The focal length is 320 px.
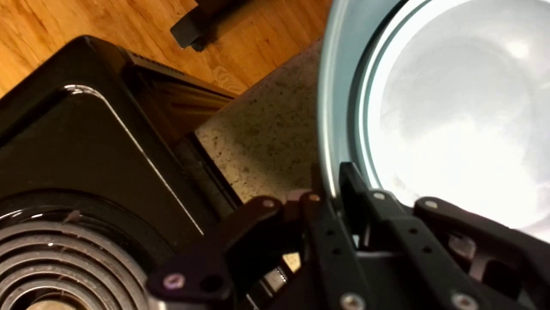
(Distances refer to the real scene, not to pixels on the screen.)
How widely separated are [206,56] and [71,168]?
91.3 cm

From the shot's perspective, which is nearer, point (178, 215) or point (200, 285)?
point (200, 285)

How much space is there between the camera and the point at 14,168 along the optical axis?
25.7 centimetres

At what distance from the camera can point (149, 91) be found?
10.61 inches

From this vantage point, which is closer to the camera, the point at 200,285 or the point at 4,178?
the point at 200,285

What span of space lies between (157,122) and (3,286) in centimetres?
18.9

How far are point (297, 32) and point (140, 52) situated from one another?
556mm

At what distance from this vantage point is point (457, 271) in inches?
3.10

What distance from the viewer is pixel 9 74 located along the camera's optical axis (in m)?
1.180

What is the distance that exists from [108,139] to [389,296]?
23.5cm

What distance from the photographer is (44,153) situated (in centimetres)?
25.3

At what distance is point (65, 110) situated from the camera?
247 millimetres

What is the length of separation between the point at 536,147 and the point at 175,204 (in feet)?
0.822

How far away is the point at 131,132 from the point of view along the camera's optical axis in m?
0.243

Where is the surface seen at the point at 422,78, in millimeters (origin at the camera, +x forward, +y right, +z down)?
(194, 89, -47)

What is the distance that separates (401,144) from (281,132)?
130 mm

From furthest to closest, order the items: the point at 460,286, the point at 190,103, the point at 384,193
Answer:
the point at 190,103
the point at 384,193
the point at 460,286

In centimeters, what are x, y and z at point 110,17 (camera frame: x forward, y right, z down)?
(111.1, -58.7, -48.8)

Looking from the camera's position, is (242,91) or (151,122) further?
(242,91)

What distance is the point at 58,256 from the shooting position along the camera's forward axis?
0.254m

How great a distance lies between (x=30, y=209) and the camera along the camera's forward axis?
0.258 metres

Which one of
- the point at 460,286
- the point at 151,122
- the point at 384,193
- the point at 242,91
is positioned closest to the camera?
the point at 460,286

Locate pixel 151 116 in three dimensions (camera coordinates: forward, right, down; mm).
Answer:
(246, -98, -30)
